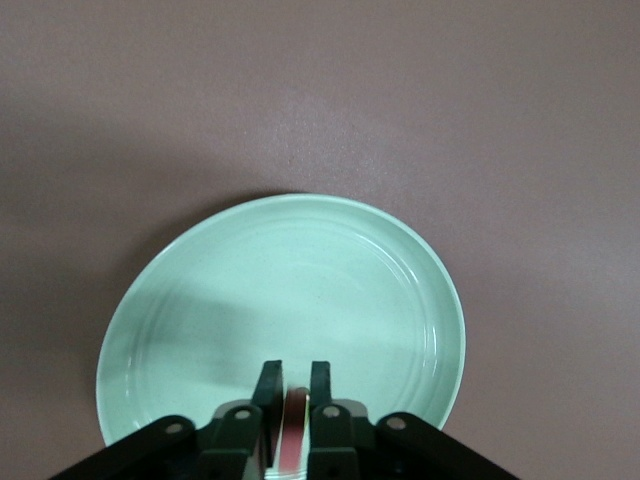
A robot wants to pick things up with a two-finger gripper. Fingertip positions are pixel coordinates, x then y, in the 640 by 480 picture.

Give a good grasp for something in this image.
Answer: [[292, 260], [314, 151]]

